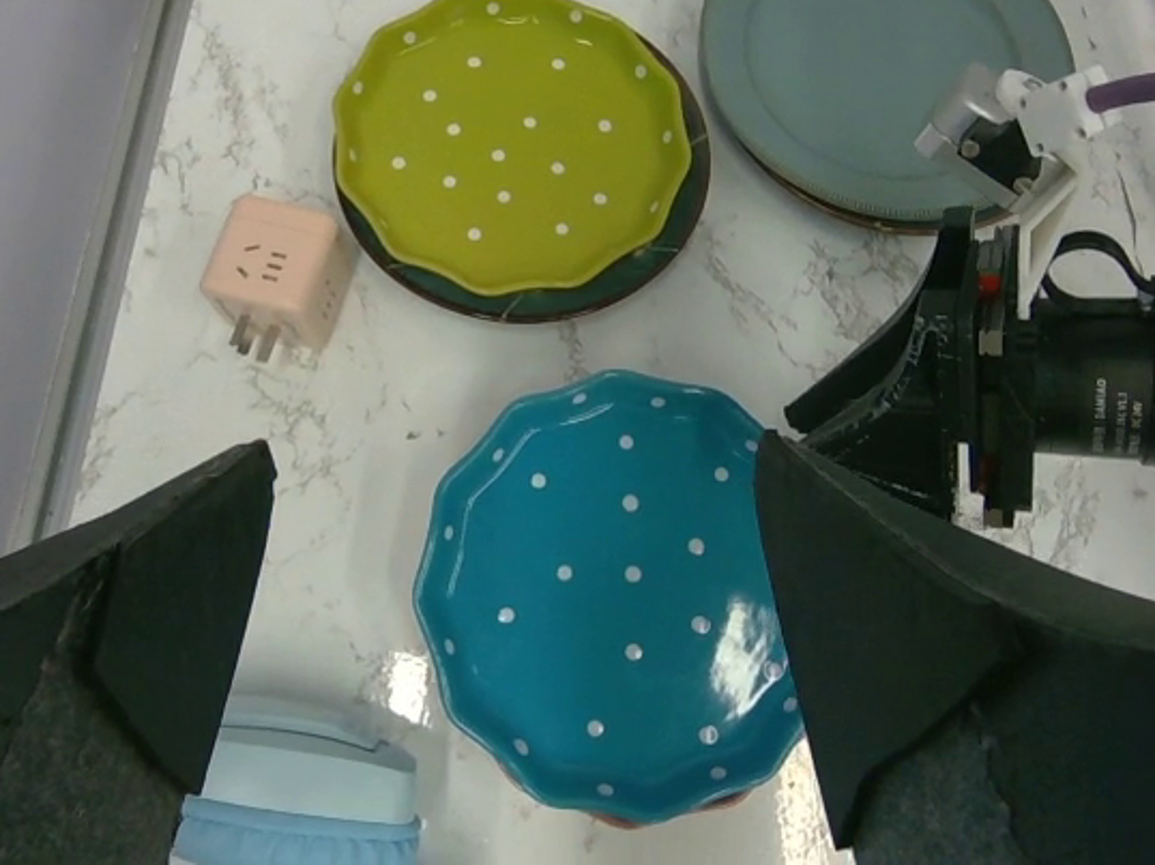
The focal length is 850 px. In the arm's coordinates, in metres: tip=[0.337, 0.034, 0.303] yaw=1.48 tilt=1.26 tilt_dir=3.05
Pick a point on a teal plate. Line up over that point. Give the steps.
Teal plate: at (595, 597)
Spot straight below the gripper: (514, 604)
Error right in the picture ≈ 0.038 m
Error up in the picture ≈ 0.003 m
Picture right, in the arm's axes = (cos(yaw), sin(yaw)) = (cos(1.48), sin(1.48)) = (0.091, 0.996)
Picture up, in the arm's axes = (-sin(yaw), cos(yaw)) = (-0.996, 0.091)
Move = error right * picture right + error up * picture up = 0.038 * (0.091, 0.996) + 0.003 * (-0.996, 0.091) = (0.000, 0.038) m
Goal = tip + move = (0.337, 0.034) + (0.000, 0.038) = (0.337, 0.072) m
Length of the move = sqrt(0.000^2 + 0.038^2) = 0.038 m
Lined up to begin with (within 0.02 m)? 0.038 >= 0.02, so no
